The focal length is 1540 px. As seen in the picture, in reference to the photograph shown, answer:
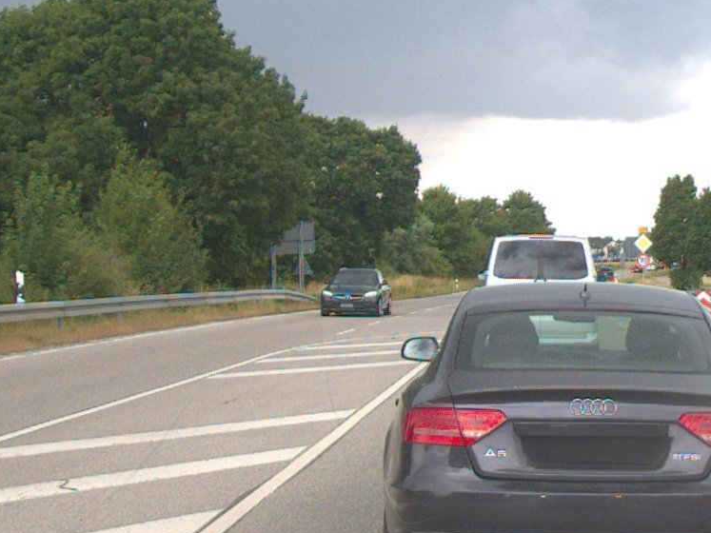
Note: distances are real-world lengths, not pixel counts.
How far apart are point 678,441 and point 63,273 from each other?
32.2 m

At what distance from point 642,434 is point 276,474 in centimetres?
570

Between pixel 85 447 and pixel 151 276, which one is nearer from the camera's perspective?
pixel 85 447

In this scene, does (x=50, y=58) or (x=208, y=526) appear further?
(x=50, y=58)

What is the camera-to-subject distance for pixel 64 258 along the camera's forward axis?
38.3 m

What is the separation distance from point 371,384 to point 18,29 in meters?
47.2

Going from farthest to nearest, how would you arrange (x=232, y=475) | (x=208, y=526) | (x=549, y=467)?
(x=232, y=475), (x=208, y=526), (x=549, y=467)

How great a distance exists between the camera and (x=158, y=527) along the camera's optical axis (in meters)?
9.12

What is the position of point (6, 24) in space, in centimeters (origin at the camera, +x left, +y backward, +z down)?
(1385, -6454, -929)

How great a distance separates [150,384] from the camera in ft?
65.7

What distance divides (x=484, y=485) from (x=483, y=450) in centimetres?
13

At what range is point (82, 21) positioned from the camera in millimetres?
61212

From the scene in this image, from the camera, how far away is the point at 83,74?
211ft

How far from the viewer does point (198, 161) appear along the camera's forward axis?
58.7 metres

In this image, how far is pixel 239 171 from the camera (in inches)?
2227

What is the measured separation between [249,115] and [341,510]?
49.3 m

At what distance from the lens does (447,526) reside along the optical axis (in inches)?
234

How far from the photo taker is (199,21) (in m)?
59.6

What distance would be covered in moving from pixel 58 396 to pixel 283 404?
2.87m

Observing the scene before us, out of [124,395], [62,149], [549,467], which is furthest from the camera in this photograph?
[62,149]

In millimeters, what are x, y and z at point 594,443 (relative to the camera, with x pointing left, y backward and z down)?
(-938, -6001, 664)

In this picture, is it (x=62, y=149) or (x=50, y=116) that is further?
(x=50, y=116)

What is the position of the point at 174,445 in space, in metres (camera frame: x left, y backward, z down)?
(1.49, -13.28, 1.44)
